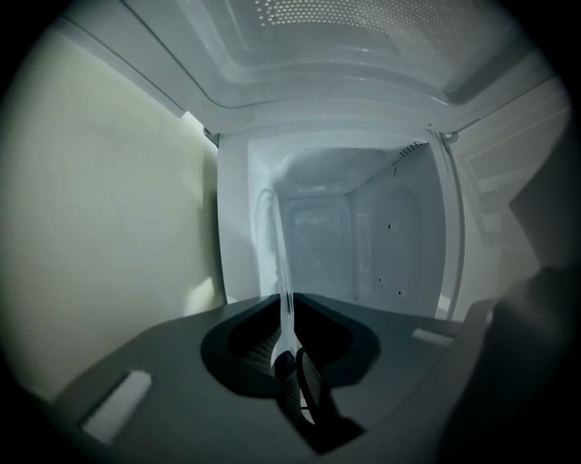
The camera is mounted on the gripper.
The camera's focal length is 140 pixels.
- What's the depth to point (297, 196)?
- 311 mm, roughly.
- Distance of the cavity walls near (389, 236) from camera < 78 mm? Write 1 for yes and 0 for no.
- 0
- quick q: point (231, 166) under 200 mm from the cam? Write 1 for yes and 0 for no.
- 1
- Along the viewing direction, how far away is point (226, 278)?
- 112 mm from the camera.
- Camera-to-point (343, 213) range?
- The camera is 321 mm from point (343, 213).
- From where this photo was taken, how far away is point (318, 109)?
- It's 71 mm away.
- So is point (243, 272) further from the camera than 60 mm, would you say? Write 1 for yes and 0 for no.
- 1
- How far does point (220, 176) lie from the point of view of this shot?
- About 97 mm from the camera.
